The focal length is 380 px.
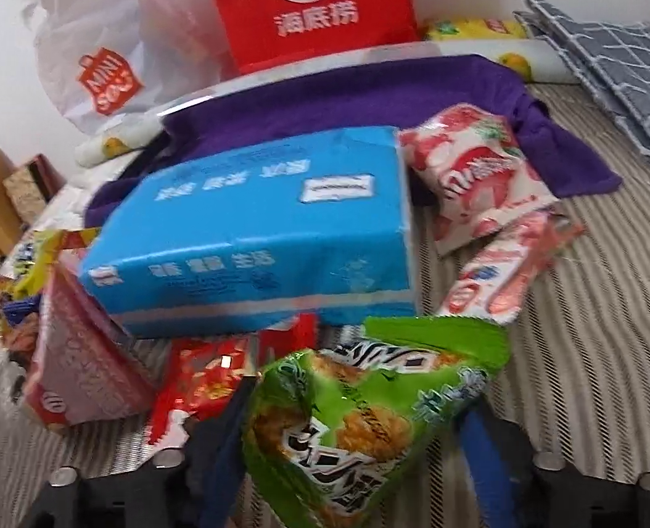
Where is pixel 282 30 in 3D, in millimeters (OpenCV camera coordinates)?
(-55, -275, 387)

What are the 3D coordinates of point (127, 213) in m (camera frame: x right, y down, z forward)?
(-0.100, -0.027, 0.173)

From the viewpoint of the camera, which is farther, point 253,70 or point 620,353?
point 253,70

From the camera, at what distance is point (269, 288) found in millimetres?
148

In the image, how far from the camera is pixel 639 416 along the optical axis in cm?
9.7

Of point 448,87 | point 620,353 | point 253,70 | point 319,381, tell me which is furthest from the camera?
point 253,70

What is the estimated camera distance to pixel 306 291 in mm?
147

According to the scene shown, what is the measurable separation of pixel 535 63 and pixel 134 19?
457mm

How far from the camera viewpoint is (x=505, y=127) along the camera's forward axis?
17.7 cm

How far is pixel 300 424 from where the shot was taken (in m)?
0.09

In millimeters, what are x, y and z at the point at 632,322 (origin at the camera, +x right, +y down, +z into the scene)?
(134, 24, 126)

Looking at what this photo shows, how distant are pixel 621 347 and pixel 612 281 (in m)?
0.04

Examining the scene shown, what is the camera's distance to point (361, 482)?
8.9 cm

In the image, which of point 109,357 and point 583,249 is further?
point 583,249

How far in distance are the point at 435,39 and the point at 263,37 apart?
0.20 meters

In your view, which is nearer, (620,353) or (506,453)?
(506,453)

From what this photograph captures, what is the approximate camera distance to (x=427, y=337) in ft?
0.34

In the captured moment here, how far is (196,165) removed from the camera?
0.618 ft

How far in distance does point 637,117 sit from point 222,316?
312 millimetres

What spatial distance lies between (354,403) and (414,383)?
0.02m

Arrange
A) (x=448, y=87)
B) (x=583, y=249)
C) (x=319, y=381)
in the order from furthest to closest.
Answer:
1. (x=448, y=87)
2. (x=583, y=249)
3. (x=319, y=381)

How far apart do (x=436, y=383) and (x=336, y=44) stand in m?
0.41

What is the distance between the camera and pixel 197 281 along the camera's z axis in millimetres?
150
